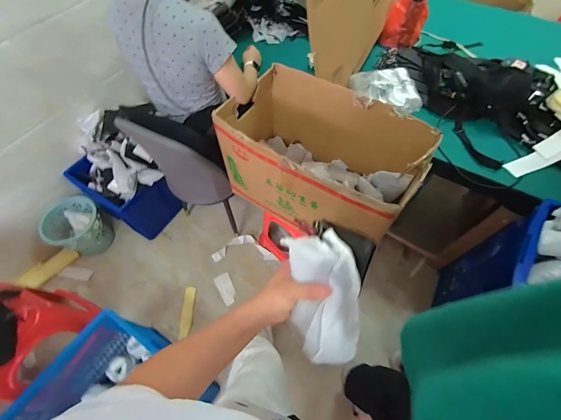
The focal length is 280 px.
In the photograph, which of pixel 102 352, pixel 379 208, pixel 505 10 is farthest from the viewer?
pixel 505 10

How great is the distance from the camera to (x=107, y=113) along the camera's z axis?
4.239 feet

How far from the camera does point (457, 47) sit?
1270 mm

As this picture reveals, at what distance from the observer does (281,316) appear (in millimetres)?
388

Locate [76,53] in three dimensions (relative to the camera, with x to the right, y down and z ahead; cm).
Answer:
(-86.1, -66.2, 116.4)

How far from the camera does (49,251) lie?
4.661 ft

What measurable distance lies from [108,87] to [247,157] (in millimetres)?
909

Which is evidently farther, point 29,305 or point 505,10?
point 505,10

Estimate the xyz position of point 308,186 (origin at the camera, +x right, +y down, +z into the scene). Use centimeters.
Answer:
(8.1, -6.8, 80.9)

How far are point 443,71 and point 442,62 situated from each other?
0.067 metres

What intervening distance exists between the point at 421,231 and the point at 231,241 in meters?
1.332

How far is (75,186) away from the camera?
54.73 inches

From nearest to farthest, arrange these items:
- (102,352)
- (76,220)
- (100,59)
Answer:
(102,352)
(100,59)
(76,220)

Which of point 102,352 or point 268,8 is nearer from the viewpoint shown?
point 102,352

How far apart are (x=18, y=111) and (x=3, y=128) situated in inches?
3.25

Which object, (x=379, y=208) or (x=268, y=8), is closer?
(x=379, y=208)

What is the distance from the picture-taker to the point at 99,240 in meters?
1.456

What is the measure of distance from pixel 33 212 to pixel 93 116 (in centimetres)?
53.6

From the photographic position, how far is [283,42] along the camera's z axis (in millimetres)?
1315

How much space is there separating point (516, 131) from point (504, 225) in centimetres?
33.8

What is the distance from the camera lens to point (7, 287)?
0.941 m

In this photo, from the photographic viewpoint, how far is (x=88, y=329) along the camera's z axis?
0.983m

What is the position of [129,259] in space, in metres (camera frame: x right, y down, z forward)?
(-0.775, 0.251, 1.409)
